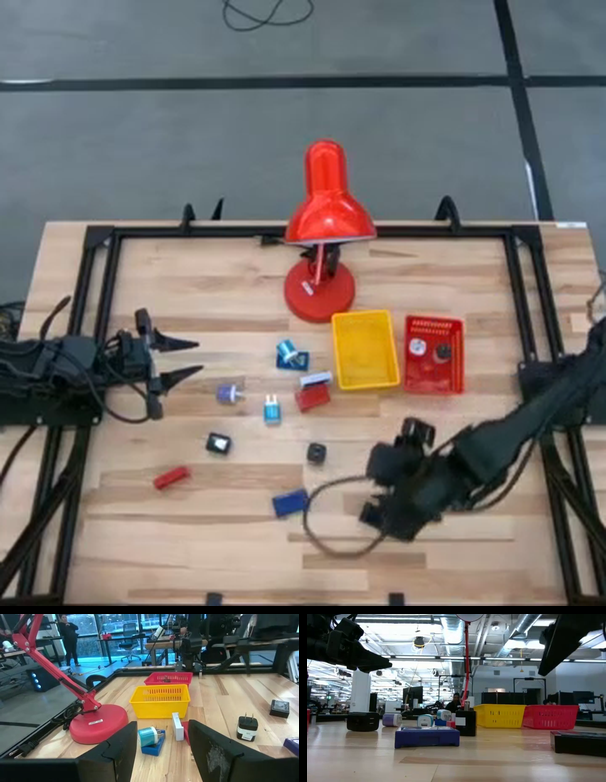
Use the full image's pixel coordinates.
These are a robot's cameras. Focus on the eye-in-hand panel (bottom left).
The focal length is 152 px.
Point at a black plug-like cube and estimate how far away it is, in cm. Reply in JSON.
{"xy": [247, 728], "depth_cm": 29.3}
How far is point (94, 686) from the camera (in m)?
0.646
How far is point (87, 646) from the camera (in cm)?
485.2
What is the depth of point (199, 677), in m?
0.669
